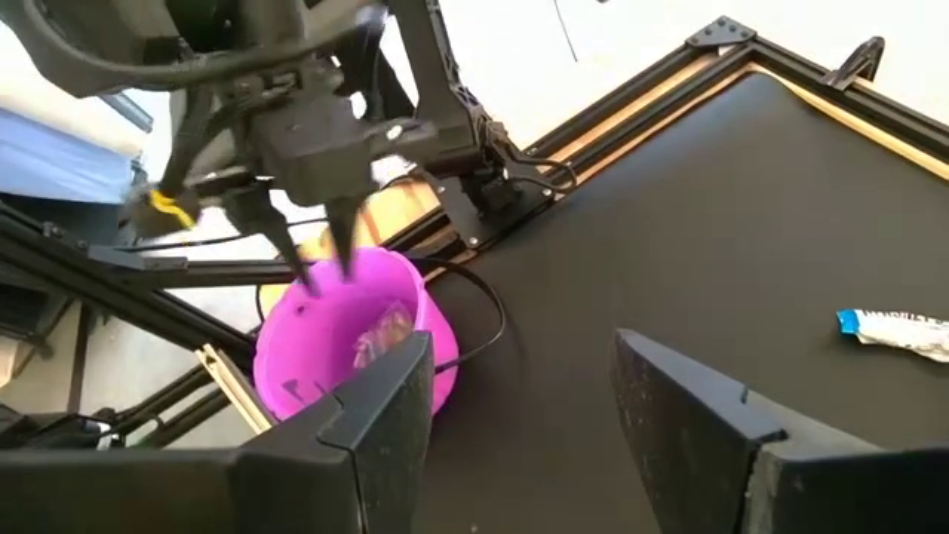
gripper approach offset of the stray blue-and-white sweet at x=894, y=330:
0.25 metres
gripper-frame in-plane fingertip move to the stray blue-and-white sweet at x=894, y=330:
right 0.32 metres and down 0.13 metres
